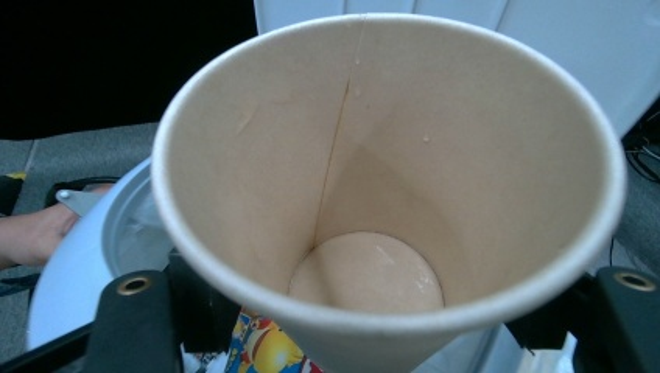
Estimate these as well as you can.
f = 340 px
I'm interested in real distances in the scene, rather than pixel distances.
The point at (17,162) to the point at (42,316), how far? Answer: About 1.726 m.
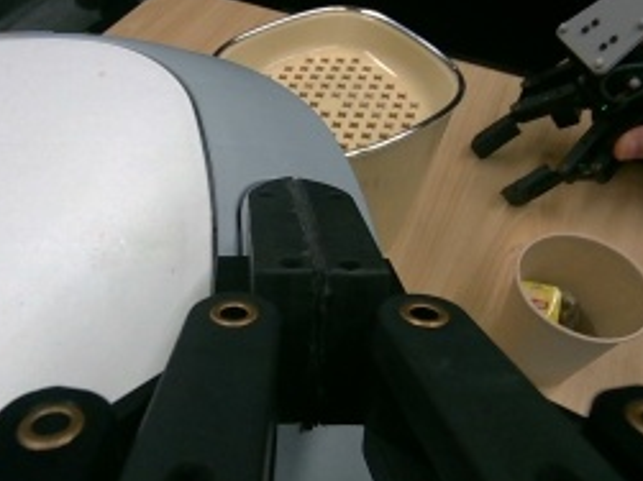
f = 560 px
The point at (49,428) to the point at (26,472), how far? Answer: About 0.007 m.
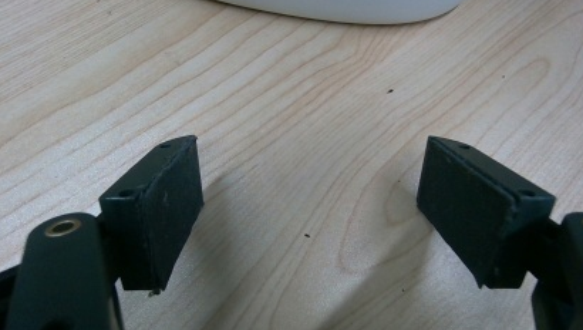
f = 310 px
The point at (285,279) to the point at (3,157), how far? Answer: About 0.111 m.
